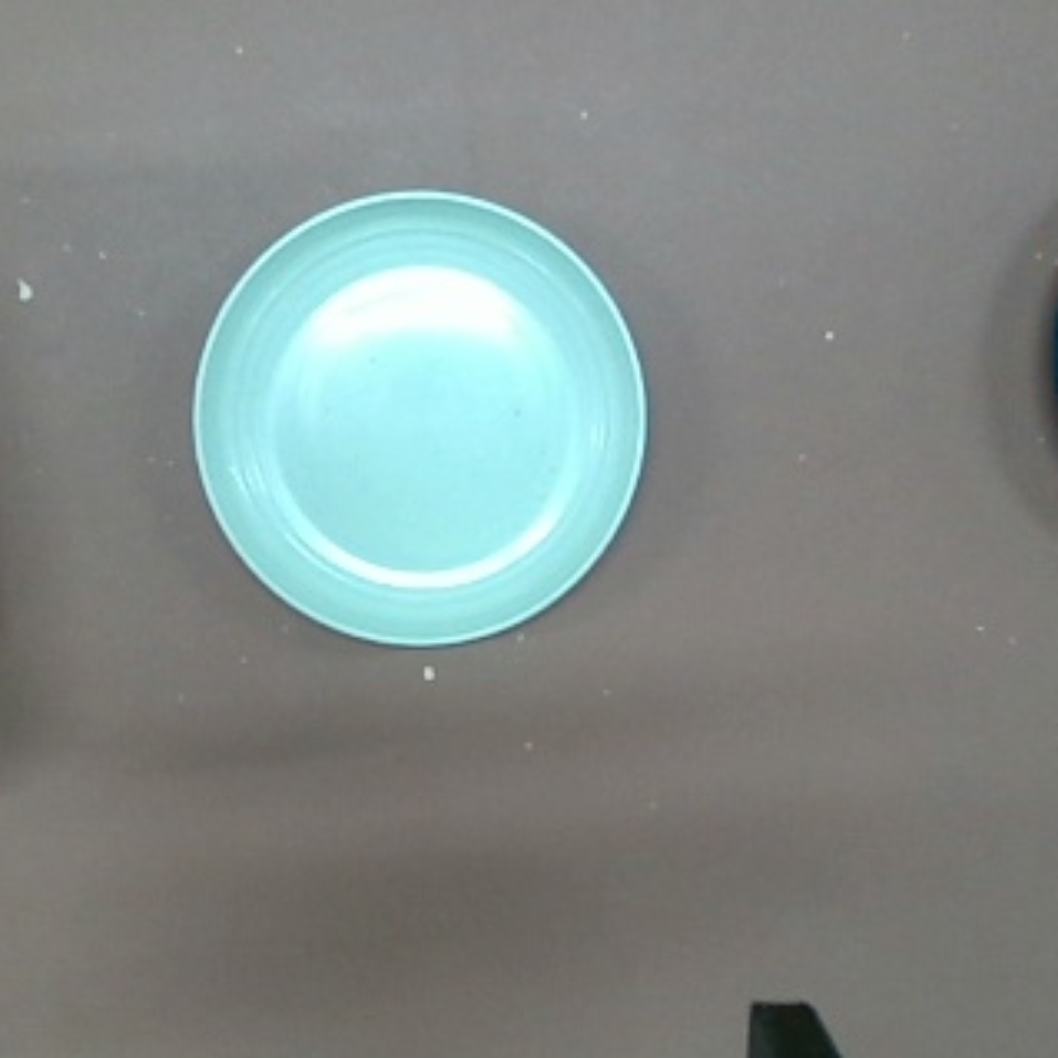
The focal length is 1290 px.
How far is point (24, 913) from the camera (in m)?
0.617
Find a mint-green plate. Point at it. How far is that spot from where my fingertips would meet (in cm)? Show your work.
Where the fingertips would meet: at (375, 1030), depth ≈ 16.4 cm
Mint-green plate: at (419, 396), depth ≈ 58.2 cm
Ahead = object depth - fingertip depth = 58.2 - 16.4 = 41.8 cm
Right of the fingertips ≈ -0.6 cm
Down from the fingertips ≈ -12.9 cm
Total distance = √(ahead² + right² + down²) = √(41.8² + (-0.6)² + (-12.9)²) = 43.7 cm
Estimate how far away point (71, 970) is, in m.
0.620
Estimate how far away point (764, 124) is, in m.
0.574
